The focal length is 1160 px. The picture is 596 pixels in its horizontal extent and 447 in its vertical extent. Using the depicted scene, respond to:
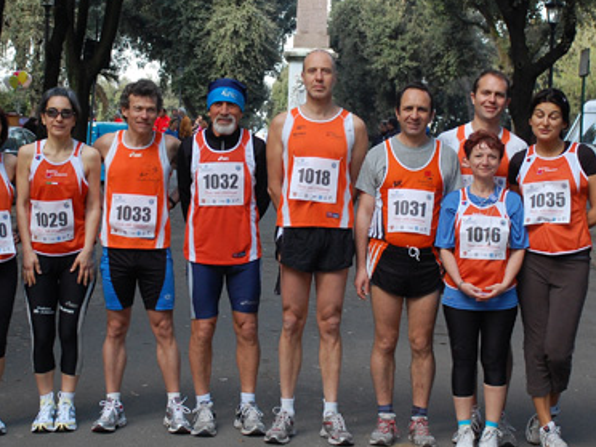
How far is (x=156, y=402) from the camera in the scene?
6927 millimetres

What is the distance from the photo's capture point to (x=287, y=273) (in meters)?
6.14

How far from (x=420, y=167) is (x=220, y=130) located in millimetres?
1089

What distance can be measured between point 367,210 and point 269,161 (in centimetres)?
60

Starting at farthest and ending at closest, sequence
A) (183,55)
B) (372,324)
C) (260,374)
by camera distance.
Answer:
1. (183,55)
2. (372,324)
3. (260,374)

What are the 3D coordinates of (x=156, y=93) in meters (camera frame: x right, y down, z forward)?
(-0.78, -0.71, 6.33)

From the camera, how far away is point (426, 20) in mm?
59512

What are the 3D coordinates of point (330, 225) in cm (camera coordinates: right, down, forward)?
(17, 1, 608)

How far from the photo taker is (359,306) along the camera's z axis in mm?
11233

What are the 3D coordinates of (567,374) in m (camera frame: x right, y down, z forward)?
(1.38, 0.77, 5.94)

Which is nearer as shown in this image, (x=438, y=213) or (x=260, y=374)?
(x=438, y=213)

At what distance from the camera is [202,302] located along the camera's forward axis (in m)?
6.25

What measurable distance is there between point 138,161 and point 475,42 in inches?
1739

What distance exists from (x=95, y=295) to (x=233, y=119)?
5752 millimetres

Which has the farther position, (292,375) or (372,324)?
(372,324)

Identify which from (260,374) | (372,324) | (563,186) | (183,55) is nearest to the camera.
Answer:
(563,186)

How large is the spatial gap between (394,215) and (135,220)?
4.61ft

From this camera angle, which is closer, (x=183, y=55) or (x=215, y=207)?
(x=215, y=207)

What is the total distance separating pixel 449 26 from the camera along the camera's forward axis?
146 feet

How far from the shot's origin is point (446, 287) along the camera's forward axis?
19.6ft

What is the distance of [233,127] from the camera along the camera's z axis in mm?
6209

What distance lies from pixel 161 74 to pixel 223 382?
157 ft

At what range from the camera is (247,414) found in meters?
6.20
